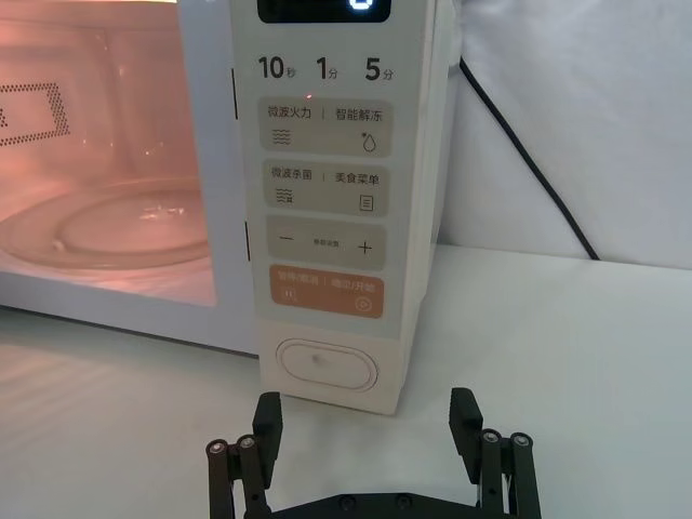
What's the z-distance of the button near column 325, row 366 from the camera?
9.2 inches
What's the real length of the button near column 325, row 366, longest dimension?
2.2 inches
